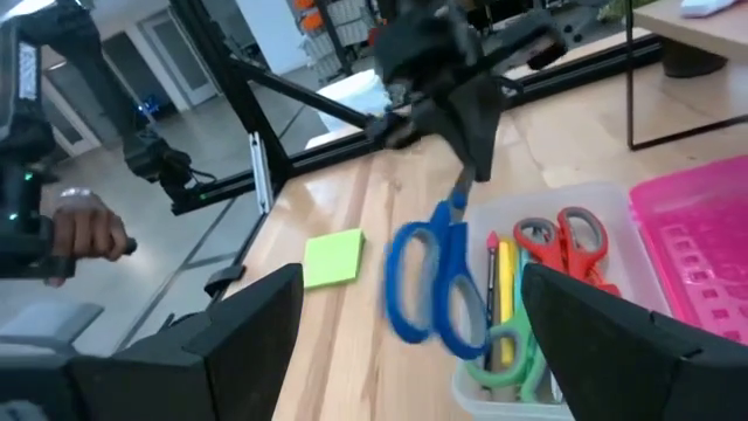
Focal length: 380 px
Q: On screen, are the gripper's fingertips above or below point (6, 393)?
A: above
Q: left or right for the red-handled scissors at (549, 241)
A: right
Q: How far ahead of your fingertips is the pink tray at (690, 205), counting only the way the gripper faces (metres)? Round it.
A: 0.21 m
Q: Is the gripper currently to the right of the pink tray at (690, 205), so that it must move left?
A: no
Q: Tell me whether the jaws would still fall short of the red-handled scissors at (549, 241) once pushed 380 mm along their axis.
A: no
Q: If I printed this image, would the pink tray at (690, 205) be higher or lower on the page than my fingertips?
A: higher
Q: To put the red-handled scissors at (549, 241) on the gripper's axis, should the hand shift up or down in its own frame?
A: down
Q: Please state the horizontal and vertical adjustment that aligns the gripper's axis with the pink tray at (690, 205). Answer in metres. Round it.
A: right by 0.26 m; down by 0.05 m
